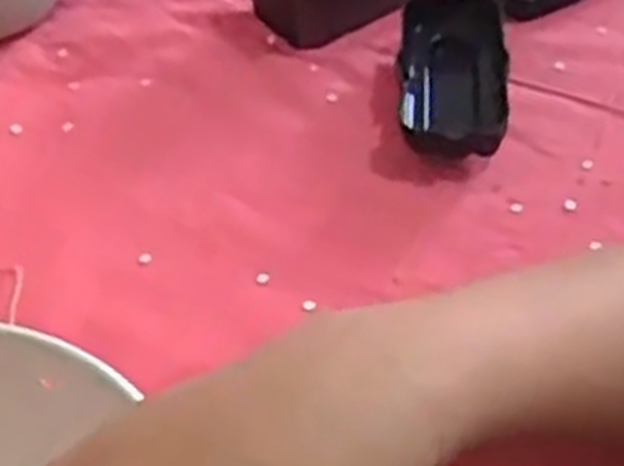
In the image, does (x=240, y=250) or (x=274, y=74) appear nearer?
(x=240, y=250)

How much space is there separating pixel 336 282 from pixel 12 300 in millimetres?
143

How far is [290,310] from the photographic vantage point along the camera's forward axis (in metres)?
0.47

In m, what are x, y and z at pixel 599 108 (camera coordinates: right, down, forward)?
(0.145, -0.063, 0.552)

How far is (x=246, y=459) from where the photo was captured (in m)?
0.23

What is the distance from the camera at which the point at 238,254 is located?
50.2cm

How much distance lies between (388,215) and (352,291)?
44 mm

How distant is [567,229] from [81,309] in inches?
8.60

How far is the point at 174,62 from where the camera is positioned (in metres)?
0.60

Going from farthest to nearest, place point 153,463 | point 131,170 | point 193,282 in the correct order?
point 131,170, point 193,282, point 153,463

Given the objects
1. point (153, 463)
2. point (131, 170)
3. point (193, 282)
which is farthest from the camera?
point (131, 170)

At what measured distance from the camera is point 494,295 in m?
0.29

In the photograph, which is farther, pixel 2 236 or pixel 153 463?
pixel 2 236

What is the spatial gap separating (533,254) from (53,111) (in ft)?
0.86

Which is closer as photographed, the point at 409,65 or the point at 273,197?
the point at 273,197

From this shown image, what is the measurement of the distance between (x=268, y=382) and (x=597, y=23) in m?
0.43

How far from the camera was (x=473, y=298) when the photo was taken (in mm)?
281

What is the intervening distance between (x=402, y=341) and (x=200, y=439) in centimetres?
5.2

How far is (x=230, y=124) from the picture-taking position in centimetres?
56.6

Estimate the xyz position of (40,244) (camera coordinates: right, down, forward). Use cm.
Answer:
(-12.5, 0.5, 51.6)

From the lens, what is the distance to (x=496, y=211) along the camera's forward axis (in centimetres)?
50.8

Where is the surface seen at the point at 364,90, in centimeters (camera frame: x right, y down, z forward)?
(2.7, -7.4, 57.1)

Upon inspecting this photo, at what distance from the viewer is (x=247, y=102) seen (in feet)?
1.89
